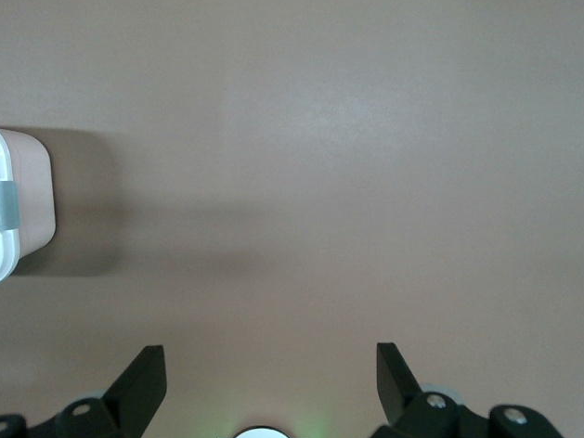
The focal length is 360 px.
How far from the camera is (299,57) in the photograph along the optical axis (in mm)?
585

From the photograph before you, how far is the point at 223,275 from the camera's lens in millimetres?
651

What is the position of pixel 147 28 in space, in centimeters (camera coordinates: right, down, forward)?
(-23.1, -30.4, 57.1)

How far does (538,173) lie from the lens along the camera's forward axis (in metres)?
0.63

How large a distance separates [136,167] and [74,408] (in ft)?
1.86

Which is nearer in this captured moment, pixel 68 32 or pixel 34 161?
pixel 34 161

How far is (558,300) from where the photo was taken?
676 mm

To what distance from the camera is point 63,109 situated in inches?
23.24

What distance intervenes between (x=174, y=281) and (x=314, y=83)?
42.3cm

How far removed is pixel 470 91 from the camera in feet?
1.97

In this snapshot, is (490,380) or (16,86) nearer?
(16,86)

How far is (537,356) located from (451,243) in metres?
0.30

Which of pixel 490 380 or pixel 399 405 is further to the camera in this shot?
pixel 490 380

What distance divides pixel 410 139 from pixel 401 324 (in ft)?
1.12

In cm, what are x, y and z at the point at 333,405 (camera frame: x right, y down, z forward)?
(8.3, 36.9, 70.6)

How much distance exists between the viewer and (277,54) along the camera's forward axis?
1.911 ft

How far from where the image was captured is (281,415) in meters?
0.71

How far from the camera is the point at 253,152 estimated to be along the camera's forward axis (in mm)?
612

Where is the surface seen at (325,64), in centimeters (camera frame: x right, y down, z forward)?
(5.5, -25.4, 58.7)

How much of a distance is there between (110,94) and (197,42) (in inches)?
6.52

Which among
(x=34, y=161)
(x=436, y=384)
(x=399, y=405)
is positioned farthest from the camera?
(x=436, y=384)

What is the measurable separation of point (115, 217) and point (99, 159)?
4.03 inches

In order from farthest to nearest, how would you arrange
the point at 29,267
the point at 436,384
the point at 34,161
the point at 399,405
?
the point at 436,384 → the point at 29,267 → the point at 34,161 → the point at 399,405
